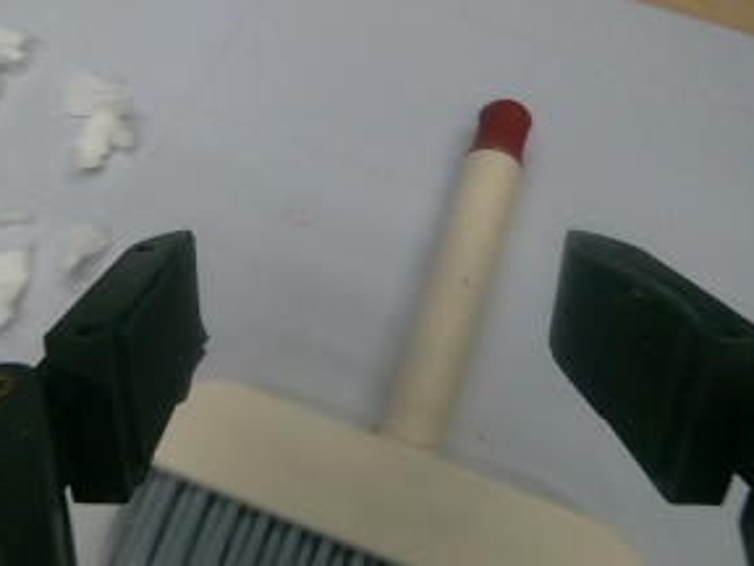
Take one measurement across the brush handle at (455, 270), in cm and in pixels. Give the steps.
True size ~ 2.2 cm
Edge pixels: (433, 264), (491, 282)
Size in pixels = sqrt((491 - 433)**2 + (282 - 264)**2) = 61 px
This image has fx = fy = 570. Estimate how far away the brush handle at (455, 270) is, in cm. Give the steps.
Distance from the camera = focal length * true size / size in pixels = 570 * 2.2 / 61 = 20.6 cm
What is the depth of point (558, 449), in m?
0.194
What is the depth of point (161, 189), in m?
0.225
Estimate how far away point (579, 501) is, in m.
0.187
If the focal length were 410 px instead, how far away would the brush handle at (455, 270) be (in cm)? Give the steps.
Distance from the camera = focal length * true size / size in pixels = 410 * 2.2 / 61 = 14.8 cm
